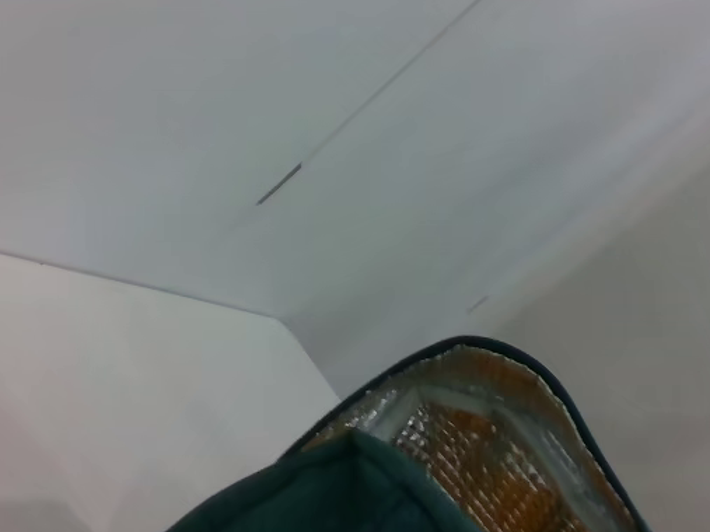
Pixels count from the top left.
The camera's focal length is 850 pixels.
Input: How far away from the viewer does the point at (468,258) sit? No need to be exact.
Output: The point at (468,258) lies at roughly 1128 millimetres from the camera.
Input: In this picture, how far from the camera is the point at (643,450)? No need to be exact.
Output: From the viewpoint of this photo, the point at (643,450) is 1634 millimetres away.
Input: which one closer to camera, the point at (158,192) or the point at (660,172)?
Output: Between the point at (660,172) and the point at (158,192), the nearer to the camera turns out to be the point at (158,192).
Input: Quick one: depth of the point at (394,150)? No need to be exact.
Output: As far as I can tell, the point at (394,150) is 717 millimetres from the camera.
Input: Please tell me the depth of the point at (702,62) as seen from the camera. No need to be exact.
Output: In this image, the depth of the point at (702,62) is roughly 1058 millimetres.
Input: Camera distance of the point at (691,235)? No need to be exact.
Output: Relative to the camera, the point at (691,235) sits at a depth of 1641 millimetres.
Input: Checking: how far is the point at (691,235) from the point at (660,172)? No need to be exact.
Output: The straight-line distance between the point at (691,235) and the point at (660,172) is 256 millimetres.
